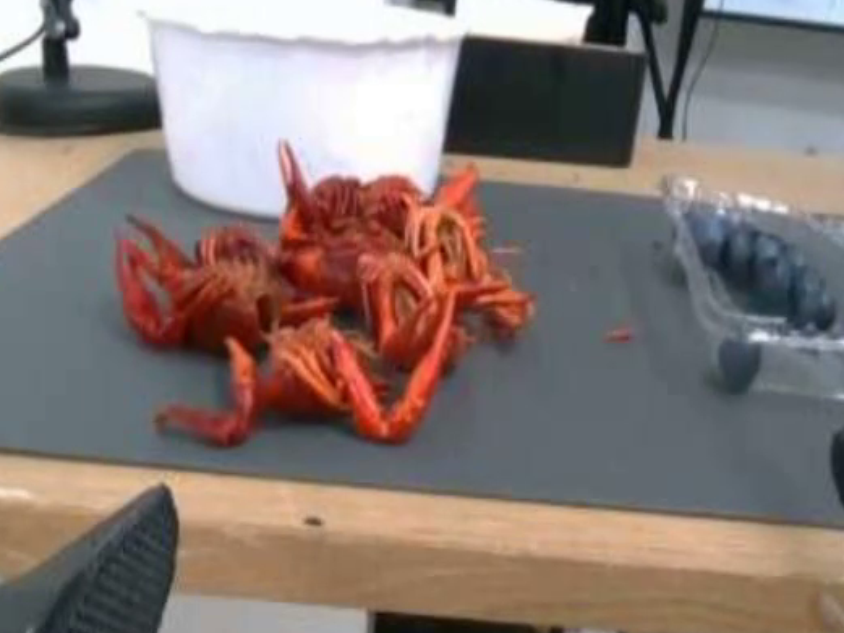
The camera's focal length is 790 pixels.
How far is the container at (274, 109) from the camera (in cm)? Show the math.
Actual size ~ 18.7 cm
Edges: (163, 114), (450, 103)
Apparent size = sqrt((450 - 163)**2 + (114 - 103)**2) = 287 px
Depth = focal length * actual size / apparent size = 790 * 18.7 / 287 = 51.5 cm
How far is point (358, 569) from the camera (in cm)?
25.6
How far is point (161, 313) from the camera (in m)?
0.359
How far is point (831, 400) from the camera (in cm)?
35.5
